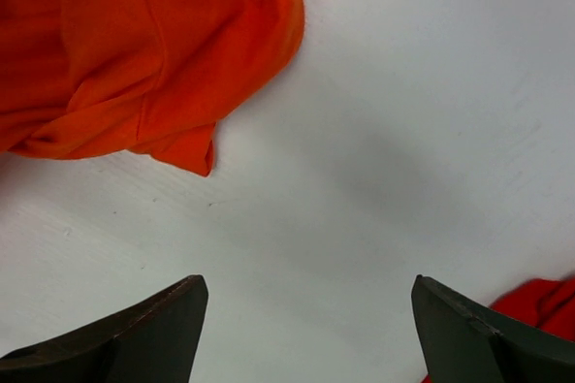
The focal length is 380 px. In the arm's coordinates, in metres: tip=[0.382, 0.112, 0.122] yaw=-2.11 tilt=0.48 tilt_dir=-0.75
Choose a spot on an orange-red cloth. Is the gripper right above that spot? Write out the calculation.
Orange-red cloth: pixel (126, 68)
Where the gripper would land: (291, 196)
Gap right in the picture ≈ -0.081 m
Gap up in the picture ≈ 0.080 m
Picture right, in the arm's axes = (cos(yaw), sin(yaw)) = (cos(-2.11), sin(-2.11)) = (-0.513, -0.858)
Picture up, in the arm's axes = (-sin(yaw), cos(yaw)) = (0.858, -0.513)
Move = gap right × picture right + gap up × picture up = -0.081 × (-0.513, -0.858) + 0.080 × (0.858, -0.513) = (0.110, 0.028) m
Target = tip + move = (0.382, 0.112) + (0.110, 0.028) = (0.492, 0.140) m
Distance to move = √(0.110² + 0.028²) = 0.114 m
Lined up (within 0.02 m)? 0.114 ≥ 0.02, so no
